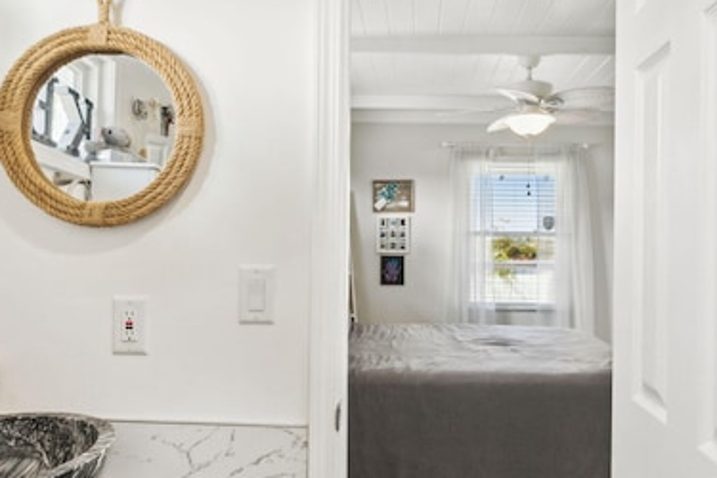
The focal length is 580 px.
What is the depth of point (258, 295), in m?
1.294
